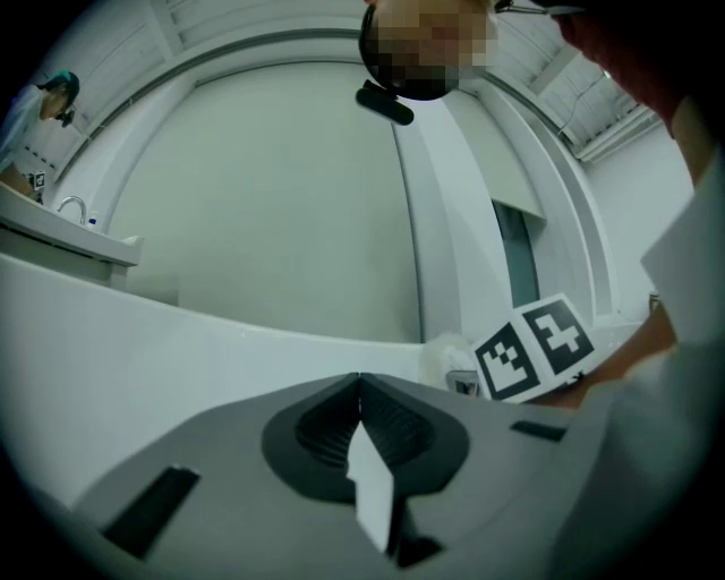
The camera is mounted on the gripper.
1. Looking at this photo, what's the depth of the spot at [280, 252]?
Estimated at 47.2 centimetres.
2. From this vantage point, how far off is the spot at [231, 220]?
It's about 45.3 centimetres away.
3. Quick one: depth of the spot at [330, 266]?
Somewhere near 49.5 centimetres.
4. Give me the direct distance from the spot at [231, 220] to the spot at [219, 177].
Somewhere around 22.6 centimetres.
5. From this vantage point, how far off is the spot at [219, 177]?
That's 45.6 centimetres.
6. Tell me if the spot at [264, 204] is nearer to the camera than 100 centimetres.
Yes
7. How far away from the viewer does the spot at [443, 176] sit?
The spot at [443, 176] sits about 46.7 centimetres away.
